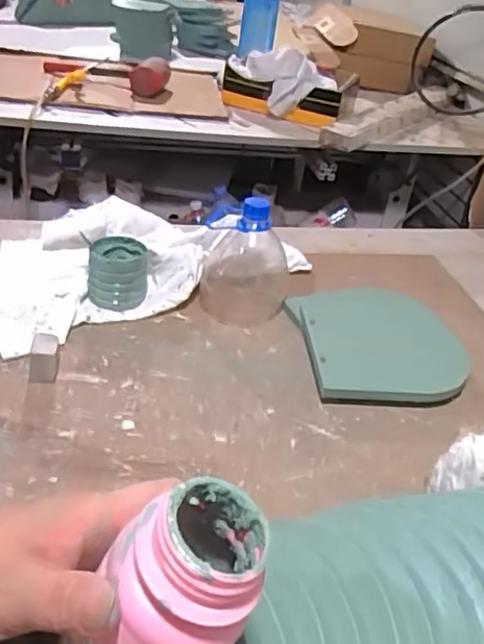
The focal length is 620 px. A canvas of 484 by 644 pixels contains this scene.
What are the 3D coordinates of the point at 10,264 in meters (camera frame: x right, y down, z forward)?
(-0.280, -0.074, 0.745)

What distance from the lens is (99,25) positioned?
2.094 meters

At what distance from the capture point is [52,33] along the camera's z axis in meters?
2.105

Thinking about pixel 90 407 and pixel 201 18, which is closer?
pixel 90 407

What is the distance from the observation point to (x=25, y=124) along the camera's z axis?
1315 mm

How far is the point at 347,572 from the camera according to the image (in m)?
0.321

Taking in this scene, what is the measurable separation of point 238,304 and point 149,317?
0.396 feet

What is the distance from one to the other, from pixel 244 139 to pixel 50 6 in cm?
124.9

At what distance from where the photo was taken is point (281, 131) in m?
1.487

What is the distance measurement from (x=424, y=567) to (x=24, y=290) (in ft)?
1.716

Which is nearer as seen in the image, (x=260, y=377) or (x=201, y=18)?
(x=260, y=377)

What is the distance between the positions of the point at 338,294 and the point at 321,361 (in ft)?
0.437

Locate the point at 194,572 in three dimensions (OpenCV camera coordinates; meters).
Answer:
(-0.016, 0.080, 0.211)

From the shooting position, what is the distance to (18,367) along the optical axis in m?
0.611

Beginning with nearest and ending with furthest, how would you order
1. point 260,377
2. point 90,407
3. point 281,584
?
point 281,584
point 90,407
point 260,377

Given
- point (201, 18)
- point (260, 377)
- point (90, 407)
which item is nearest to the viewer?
point (90, 407)

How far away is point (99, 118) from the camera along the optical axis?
4.597 feet

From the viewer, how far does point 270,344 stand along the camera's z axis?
2.278ft

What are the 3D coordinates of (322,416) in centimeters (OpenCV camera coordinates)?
(7.8, 8.7, 61.4)

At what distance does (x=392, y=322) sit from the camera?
0.677 meters

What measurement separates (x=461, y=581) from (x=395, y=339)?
36.1 cm

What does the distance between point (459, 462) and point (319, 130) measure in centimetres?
110.6
